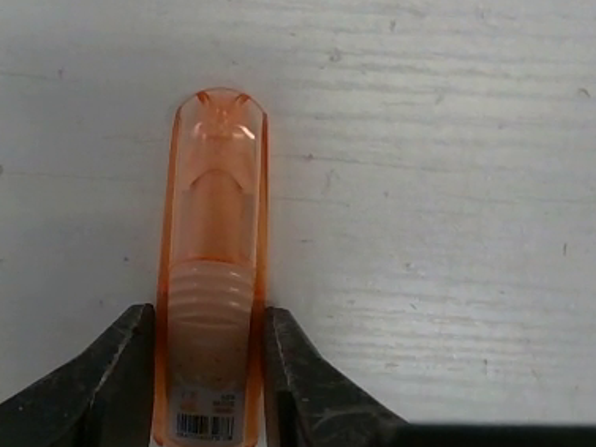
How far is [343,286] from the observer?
15.1 centimetres

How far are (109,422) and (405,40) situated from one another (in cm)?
10.2

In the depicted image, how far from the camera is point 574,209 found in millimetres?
153

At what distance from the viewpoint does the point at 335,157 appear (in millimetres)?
145

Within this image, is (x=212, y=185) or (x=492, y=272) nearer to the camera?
(x=212, y=185)

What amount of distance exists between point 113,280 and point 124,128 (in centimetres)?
3.6

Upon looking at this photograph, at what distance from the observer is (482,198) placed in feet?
0.49

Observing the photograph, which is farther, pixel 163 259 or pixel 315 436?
pixel 163 259

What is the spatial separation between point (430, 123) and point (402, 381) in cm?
6.3

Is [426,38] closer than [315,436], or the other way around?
[315,436]

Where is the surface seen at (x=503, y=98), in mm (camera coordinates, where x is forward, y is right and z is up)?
(147, 46, 28)

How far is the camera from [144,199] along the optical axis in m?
0.14

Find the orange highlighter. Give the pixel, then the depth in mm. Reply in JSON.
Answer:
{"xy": [211, 247], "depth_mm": 133}

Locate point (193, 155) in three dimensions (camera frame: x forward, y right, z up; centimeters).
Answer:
(13.3, -2.2, 1.5)

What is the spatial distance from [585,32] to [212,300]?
0.334 ft

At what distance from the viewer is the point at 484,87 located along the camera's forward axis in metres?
0.15

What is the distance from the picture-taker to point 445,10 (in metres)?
0.14

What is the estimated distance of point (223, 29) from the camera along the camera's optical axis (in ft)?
0.45
